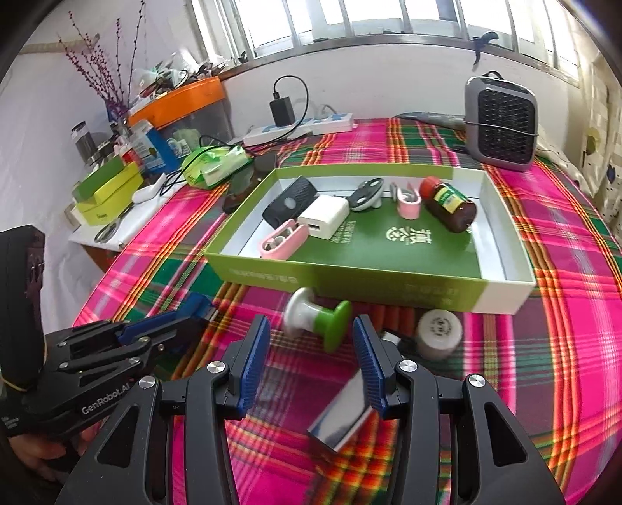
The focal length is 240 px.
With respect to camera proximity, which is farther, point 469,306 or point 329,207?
point 329,207

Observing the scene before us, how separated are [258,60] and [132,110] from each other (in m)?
0.381

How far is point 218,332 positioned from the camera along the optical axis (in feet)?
0.544

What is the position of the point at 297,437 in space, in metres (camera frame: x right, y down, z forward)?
(-0.006, 0.097, 0.104)

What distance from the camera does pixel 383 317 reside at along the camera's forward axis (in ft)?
0.482

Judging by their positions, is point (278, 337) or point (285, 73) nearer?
point (278, 337)

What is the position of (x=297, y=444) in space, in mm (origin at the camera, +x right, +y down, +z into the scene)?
(-6, 100, 101)

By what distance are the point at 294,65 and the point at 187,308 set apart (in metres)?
0.592

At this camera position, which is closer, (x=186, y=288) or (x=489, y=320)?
(x=489, y=320)

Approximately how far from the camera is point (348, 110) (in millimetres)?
497

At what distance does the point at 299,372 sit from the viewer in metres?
0.133

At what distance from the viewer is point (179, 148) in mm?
526

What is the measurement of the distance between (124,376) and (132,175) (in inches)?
23.09

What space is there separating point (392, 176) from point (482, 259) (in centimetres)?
12.2

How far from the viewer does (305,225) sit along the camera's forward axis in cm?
20.7

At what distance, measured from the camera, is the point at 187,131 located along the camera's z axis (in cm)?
49.0

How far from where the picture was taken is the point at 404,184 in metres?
0.224
